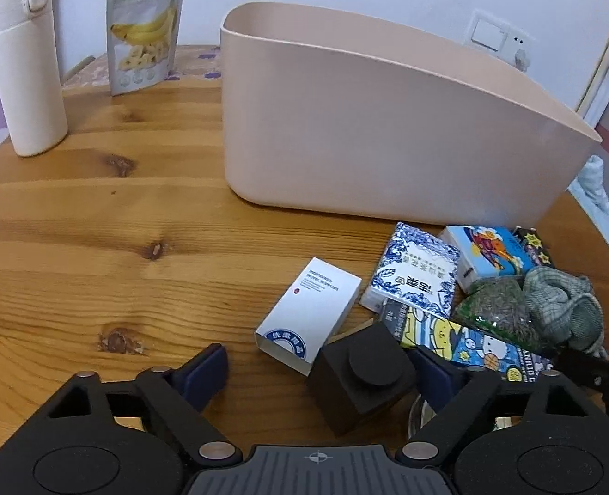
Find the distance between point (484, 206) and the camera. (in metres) It's 0.230 metres away.
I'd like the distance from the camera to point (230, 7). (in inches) Close to 19.1 inches.
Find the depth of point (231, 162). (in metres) I'd estimate 0.214 metres.
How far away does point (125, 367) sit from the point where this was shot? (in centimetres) Estimated at 14.8 centimetres.
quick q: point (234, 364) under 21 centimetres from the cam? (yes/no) yes
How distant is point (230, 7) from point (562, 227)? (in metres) ~0.602 metres
